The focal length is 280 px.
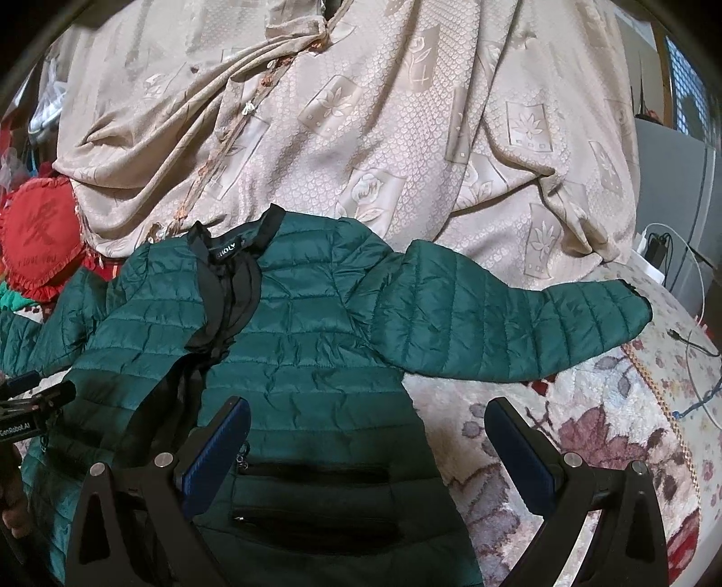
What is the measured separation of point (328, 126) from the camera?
0.39 m

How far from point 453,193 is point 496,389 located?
0.30m

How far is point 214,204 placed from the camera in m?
0.41

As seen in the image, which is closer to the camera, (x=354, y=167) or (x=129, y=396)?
(x=129, y=396)

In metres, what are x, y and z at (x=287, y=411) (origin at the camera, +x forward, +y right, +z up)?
(0.230, -0.067, -0.082)

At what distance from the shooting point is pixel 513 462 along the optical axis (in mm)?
78

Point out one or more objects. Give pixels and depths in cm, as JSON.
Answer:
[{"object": "floral bedspread", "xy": [586, 432], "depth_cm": 23.4}, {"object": "beige patterned cloth", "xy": [361, 126], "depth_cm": 38.4}]

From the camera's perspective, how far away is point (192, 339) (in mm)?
304

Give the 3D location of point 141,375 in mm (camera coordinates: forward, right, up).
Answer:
(241, -256, -66)

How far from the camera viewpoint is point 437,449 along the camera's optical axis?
234 millimetres

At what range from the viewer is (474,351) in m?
0.31

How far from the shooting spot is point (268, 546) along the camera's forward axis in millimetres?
130

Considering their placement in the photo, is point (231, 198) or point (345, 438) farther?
point (231, 198)

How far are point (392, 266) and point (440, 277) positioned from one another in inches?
2.75

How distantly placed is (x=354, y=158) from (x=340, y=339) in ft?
1.00

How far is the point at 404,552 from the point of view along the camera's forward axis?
138 millimetres

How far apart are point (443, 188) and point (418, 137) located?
0.10 meters

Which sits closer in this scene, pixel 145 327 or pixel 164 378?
pixel 164 378
